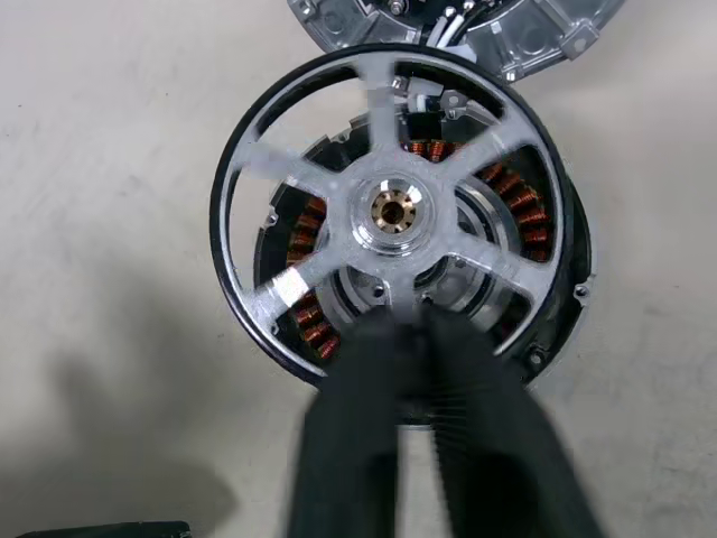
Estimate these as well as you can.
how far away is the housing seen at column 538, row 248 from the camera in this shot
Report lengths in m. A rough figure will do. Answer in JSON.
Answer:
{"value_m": 0.11}
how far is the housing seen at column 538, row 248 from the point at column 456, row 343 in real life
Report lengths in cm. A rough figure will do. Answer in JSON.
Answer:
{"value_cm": 5}
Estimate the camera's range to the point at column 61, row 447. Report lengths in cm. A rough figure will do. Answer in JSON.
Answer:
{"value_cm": 16}
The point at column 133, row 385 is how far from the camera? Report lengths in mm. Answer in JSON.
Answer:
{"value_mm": 163}
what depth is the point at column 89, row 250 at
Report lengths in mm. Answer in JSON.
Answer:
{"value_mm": 187}
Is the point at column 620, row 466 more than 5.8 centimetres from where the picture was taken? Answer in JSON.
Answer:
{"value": true}
